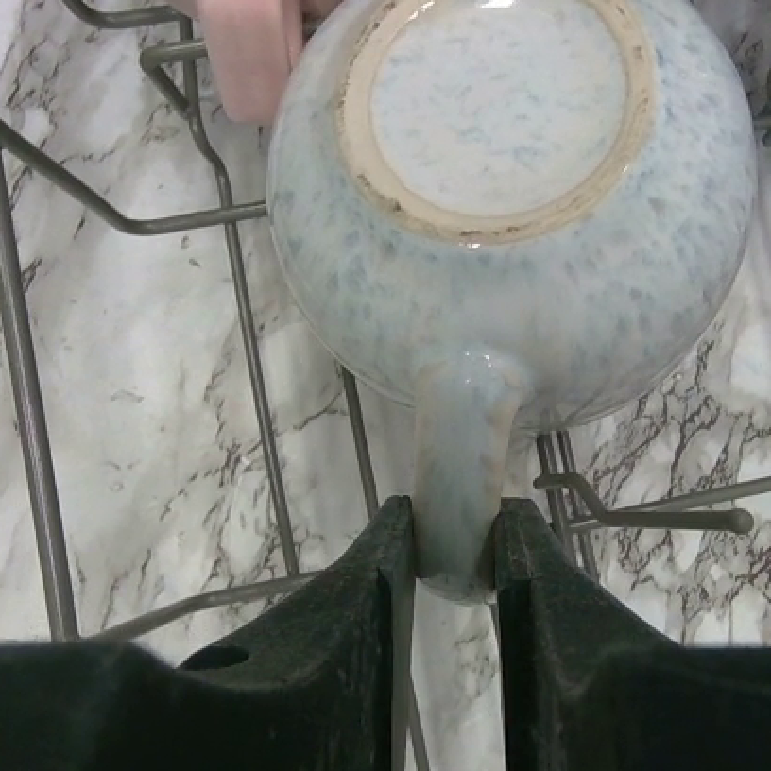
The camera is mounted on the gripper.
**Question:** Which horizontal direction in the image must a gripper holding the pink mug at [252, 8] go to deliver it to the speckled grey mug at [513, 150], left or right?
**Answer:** right

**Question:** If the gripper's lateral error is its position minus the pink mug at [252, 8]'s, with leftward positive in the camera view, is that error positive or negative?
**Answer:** negative

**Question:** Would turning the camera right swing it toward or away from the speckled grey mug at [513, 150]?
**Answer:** toward

